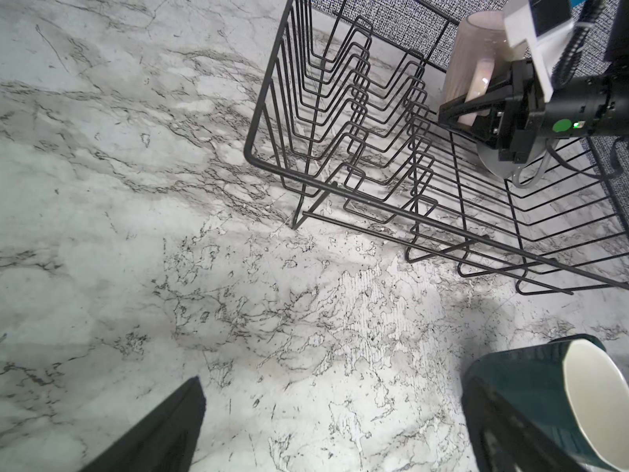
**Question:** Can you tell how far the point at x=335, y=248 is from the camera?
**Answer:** 11.7 inches from the camera.

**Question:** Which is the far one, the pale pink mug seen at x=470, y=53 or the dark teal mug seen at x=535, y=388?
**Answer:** I think the pale pink mug.

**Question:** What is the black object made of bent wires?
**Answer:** a dish rack

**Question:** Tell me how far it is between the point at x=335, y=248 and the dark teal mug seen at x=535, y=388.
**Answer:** 8.3 inches or so.

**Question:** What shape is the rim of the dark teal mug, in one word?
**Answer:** round

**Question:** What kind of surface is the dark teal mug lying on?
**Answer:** a white marble-patterned surface

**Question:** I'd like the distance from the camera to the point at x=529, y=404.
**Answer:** I'd say 8.0 inches.

